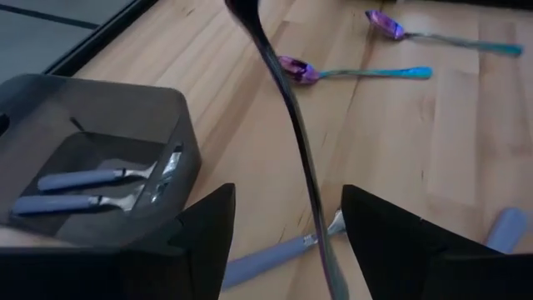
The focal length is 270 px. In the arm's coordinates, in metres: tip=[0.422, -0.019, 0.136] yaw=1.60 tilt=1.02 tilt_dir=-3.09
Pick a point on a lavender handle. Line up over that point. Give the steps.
Lavender handle: pixel (62, 180)
Spot straight below the gripper: (289, 283)
Gap right in the picture ≈ -0.230 m
Gap up in the picture ≈ 0.097 m
Picture right, in the arm's axes = (cos(yaw), sin(yaw)) = (cos(1.60), sin(1.60)) = (-0.029, 1.000)
Picture up, in the arm's axes = (-sin(yaw), cos(yaw)) = (-1.000, -0.029)
Move = gap right × picture right + gap up × picture up = -0.230 × (-0.029, 1.000) + 0.097 × (-1.000, -0.029) = (-0.090, -0.233) m
Target = tip + move = (0.422, -0.019) + (-0.090, -0.233) = (0.332, -0.252) m
Distance to move = √((-0.090)² + (-0.233)²) = 0.250 m
Lined up before the move (within 0.02 m)? 0.250 ≥ 0.02, so no
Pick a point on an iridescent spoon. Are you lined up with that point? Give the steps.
Iridescent spoon: pixel (391, 28)
Spot straight below the gripper: (289, 283)
Gap right in the picture ≈ 0.163 m
Gap up in the picture ≈ 0.323 m
Picture right, in the arm's axes = (cos(yaw), sin(yaw)) = (cos(1.60), sin(1.60)) = (-0.029, 1.000)
Picture up, in the arm's axes = (-sin(yaw), cos(yaw)) = (-1.000, -0.029)
Move = gap right × picture right + gap up × picture up = 0.163 × (-0.029, 1.000) + 0.323 × (-1.000, -0.029) = (-0.328, 0.154) m
Target = tip + move = (0.422, -0.019) + (-0.328, 0.154) = (0.094, 0.135) m
Distance to move = √((-0.328)² + 0.154²) = 0.362 m
Lined up (within 0.02 m)? 0.362 ≥ 0.02, so no
